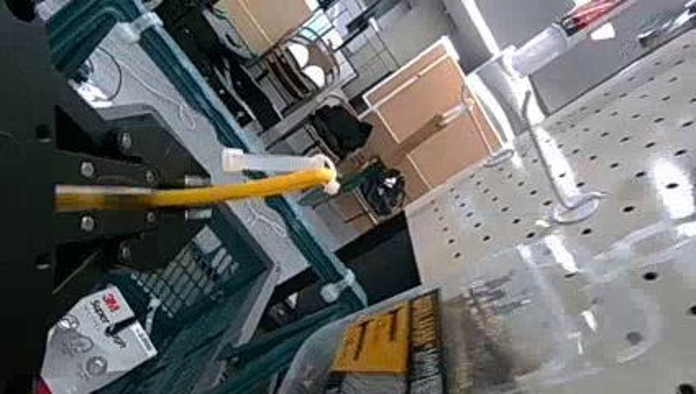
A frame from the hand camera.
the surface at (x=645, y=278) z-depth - 0.19 meters
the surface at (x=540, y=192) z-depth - 0.32 meters
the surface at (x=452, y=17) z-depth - 2.73 meters
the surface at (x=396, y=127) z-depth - 2.93 meters
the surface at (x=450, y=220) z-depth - 0.38 meters
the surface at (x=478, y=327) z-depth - 0.11 meters
